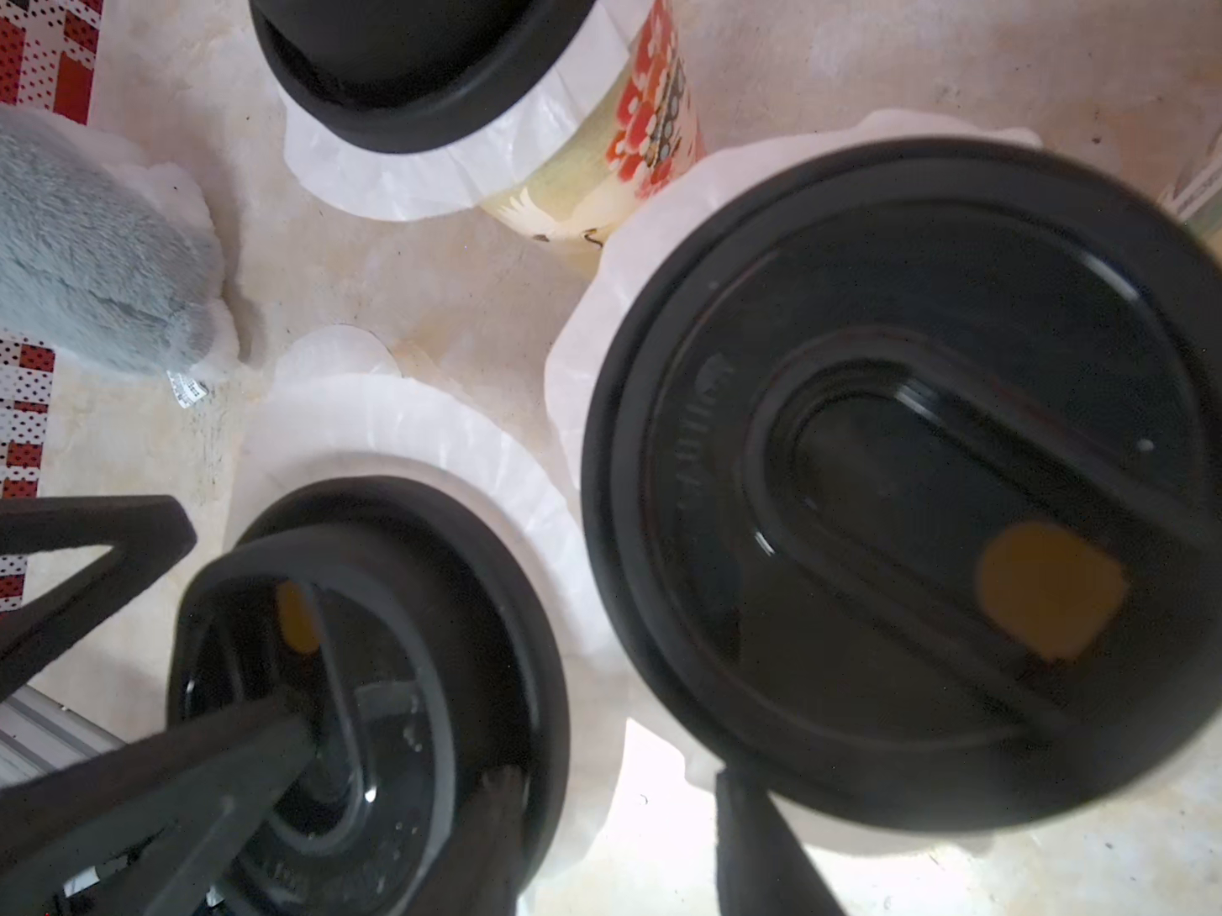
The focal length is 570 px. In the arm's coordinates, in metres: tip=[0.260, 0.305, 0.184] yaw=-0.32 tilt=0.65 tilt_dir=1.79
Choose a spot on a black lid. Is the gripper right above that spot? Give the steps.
Black lid: at (941, 469)
Where the gripper would land: (630, 800)
Error right in the image ~ 0.048 m
Error up in the image ~ 0.052 m
Image right, in the arm's axes = (cos(yaw), sin(yaw)) = (cos(-0.32), sin(-0.32)) = (0.949, -0.315)
Image up, in the arm's axes = (-sin(yaw), cos(yaw)) = (0.315, 0.949)
Move = error right * image right + error up * image up = 0.048 * (0.949, -0.315) + 0.052 * (0.315, 0.949) = (0.062, 0.034) m
Target = tip + move = (0.260, 0.305) + (0.062, 0.034) = (0.322, 0.339) m
Distance to move = sqrt(0.062**2 + 0.034**2) = 0.071 m
Lined up (within 0.02 m)? 0.071 >= 0.02, so no
